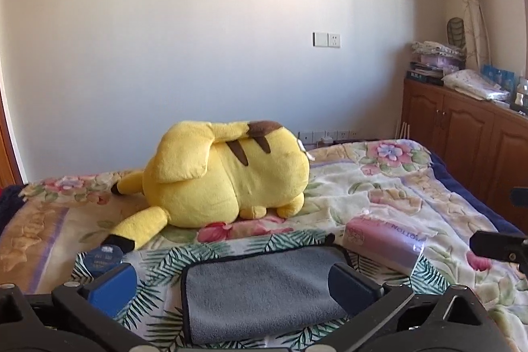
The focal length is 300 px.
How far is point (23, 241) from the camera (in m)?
0.55
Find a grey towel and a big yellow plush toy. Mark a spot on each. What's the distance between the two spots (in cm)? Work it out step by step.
Grey towel: at (270, 294), depth ~ 44.4 cm
Big yellow plush toy: at (208, 172), depth ~ 62.1 cm
Offset in the image plane ~ 22.9 cm
Depth offset = 62.1 - 44.4 = 17.7 cm
Distance = sqrt(offset in the image plane**2 + depth offset**2) = sqrt(22.9**2 + 17.7**2) = 28.9 cm
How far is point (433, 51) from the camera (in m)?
1.29
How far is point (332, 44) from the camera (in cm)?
148.2
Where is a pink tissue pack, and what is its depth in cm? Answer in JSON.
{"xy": [388, 243], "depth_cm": 47.3}
